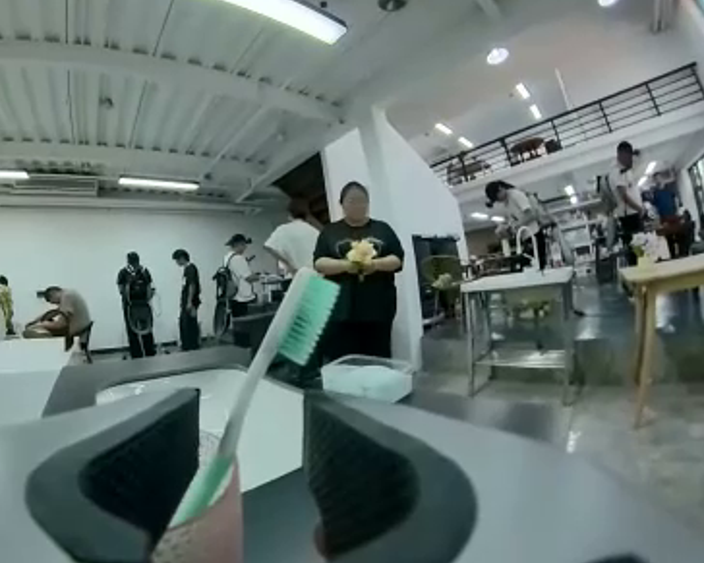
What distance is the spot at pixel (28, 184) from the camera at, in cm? Its depth is about 200.8 centimetres.
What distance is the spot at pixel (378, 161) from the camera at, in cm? Its depth is about 252.9 centimetres.
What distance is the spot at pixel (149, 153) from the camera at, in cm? Its depth is about 256.0 centimetres.
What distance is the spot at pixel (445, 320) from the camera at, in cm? Its depth is about 311.1 centimetres.
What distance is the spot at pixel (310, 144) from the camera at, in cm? Its depth is about 297.4 centimetres.
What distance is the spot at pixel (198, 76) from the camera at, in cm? Its depth is about 164.1 centimetres.
